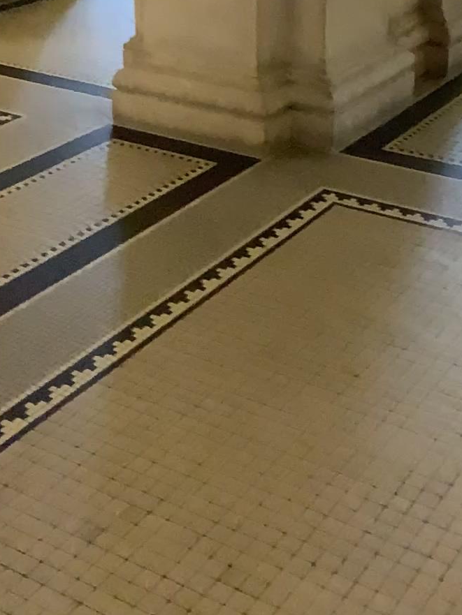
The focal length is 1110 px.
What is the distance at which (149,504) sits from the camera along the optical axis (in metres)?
2.35

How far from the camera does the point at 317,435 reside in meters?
2.54

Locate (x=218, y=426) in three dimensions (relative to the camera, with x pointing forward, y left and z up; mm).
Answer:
(2584, 27, -264)

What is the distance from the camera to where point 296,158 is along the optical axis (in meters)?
3.98

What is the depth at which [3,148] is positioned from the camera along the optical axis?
408 cm

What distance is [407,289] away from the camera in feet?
10.2

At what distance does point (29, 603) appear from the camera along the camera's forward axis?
2.11 m

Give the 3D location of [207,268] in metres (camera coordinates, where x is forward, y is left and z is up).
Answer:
(3.25, 0.07, 0.11)

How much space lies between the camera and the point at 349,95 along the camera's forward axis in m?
4.21

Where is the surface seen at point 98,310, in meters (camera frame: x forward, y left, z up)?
(3.05, 0.36, -0.01)

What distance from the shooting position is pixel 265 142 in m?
4.04

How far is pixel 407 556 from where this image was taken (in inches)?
86.5
